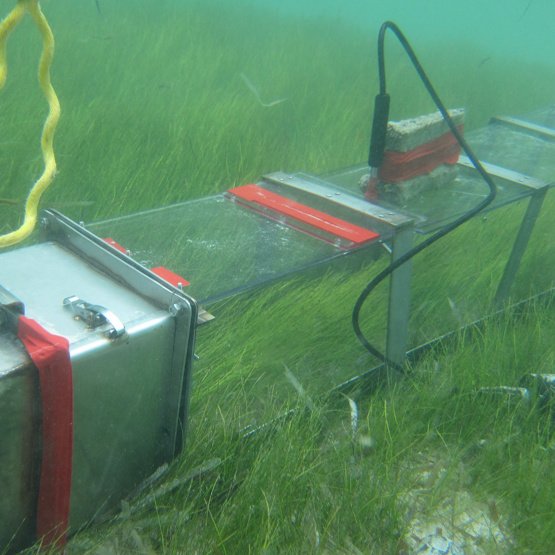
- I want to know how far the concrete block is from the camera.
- around 1.50 metres
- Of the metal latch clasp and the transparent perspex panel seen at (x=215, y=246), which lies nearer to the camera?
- the metal latch clasp
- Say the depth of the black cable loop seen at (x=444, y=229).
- around 1.40 metres
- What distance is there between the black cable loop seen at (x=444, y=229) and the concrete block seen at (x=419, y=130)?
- around 0.24 metres
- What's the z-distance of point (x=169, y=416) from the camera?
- around 1.01 metres
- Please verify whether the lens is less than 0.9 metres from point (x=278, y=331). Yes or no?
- no
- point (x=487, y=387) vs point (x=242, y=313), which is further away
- point (x=242, y=313)
